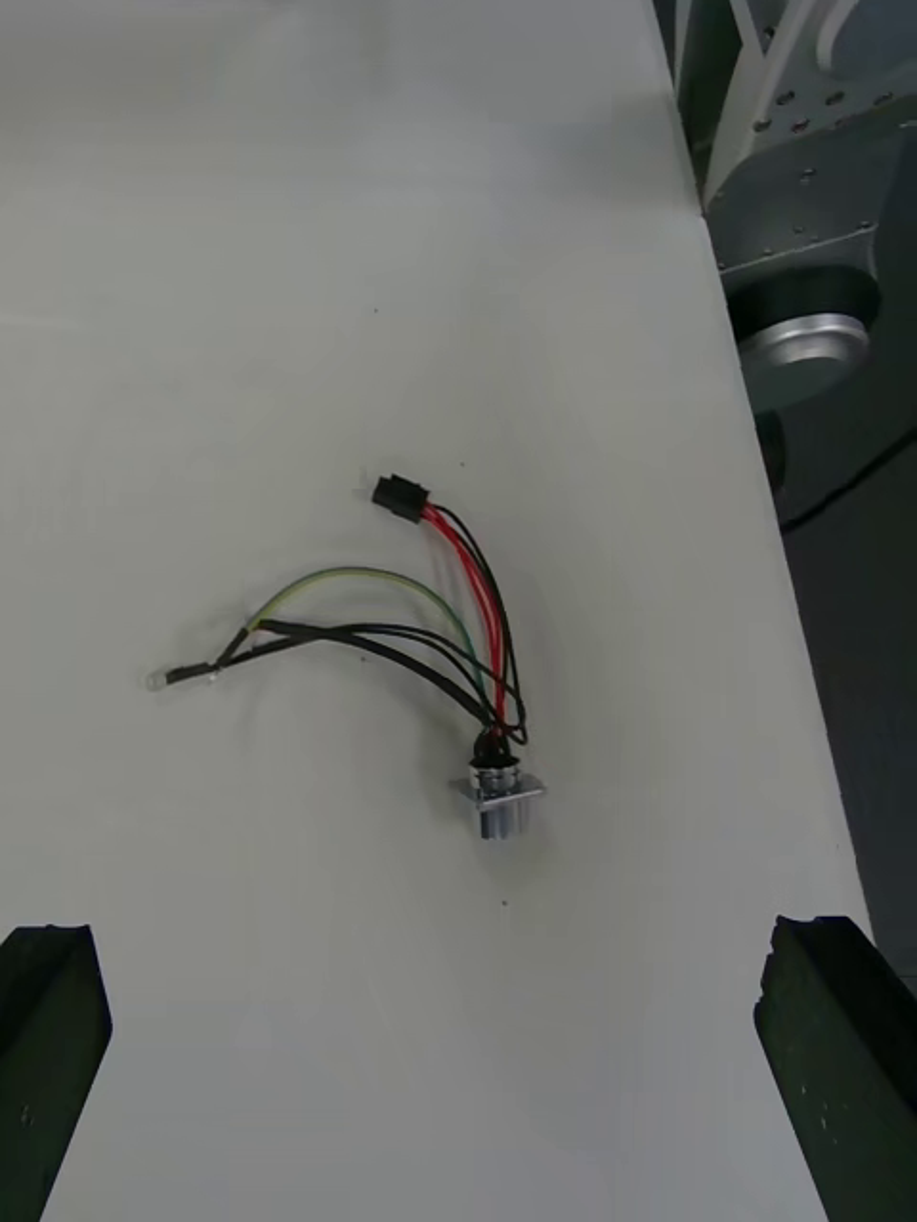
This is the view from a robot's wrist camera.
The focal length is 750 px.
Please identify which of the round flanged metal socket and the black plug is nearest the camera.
round flanged metal socket
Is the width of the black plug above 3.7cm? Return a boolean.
False
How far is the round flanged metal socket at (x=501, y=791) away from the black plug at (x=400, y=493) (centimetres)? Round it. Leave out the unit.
14
